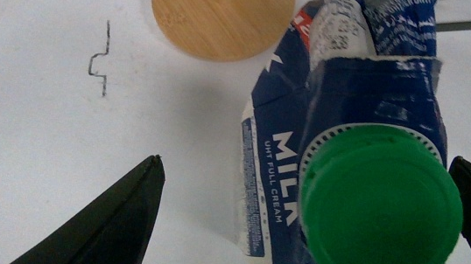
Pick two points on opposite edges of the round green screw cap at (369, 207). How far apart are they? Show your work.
Real size ≈ 3.0 cm
Opposite edges: (300, 207), (461, 207)
Size in the image = 461 - 300 = 161 px
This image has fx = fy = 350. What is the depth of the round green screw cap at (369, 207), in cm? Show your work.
Distance from the camera = focal length · real size / size in the image = 350 · 3.0 / 161 = 6.5 cm
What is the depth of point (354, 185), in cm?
6.5
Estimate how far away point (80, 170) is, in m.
0.261
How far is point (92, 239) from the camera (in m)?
0.066
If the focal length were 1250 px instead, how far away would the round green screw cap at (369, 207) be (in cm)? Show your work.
Distance from the camera = focal length · real size / size in the image = 1250 · 3.0 / 161 = 23.3 cm
